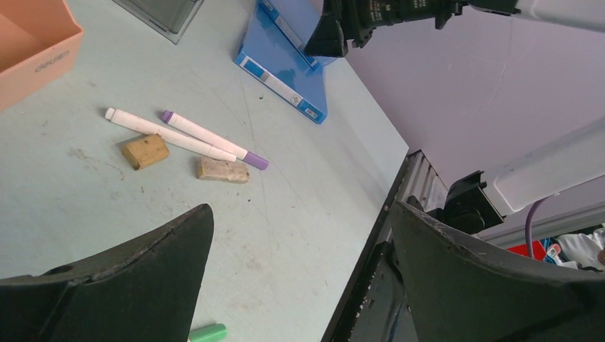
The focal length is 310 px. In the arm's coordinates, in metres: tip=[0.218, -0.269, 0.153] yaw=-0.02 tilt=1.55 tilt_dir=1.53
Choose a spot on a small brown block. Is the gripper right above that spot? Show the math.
Small brown block: at (145, 151)
Where the gripper would land: (175, 283)
Gap right in the image ≈ -0.057 m
Gap up in the image ≈ 0.094 m
Image right, in the arm's axes = (cos(yaw), sin(yaw)) = (cos(-0.02), sin(-0.02)) = (1.000, -0.020)
Image up, in the arm's axes = (-sin(yaw), cos(yaw)) = (0.020, 1.000)
Move = gap right × image right + gap up × image up = -0.057 × (1.000, -0.020) + 0.094 × (0.020, 1.000) = (-0.055, 0.095) m
Goal = tip + move = (0.218, -0.269) + (-0.055, 0.095) = (0.163, -0.174) m
Distance to move = √((-0.055)² + 0.095²) = 0.110 m
Lined up (within 0.02 m)? 0.110 ≥ 0.02, so no
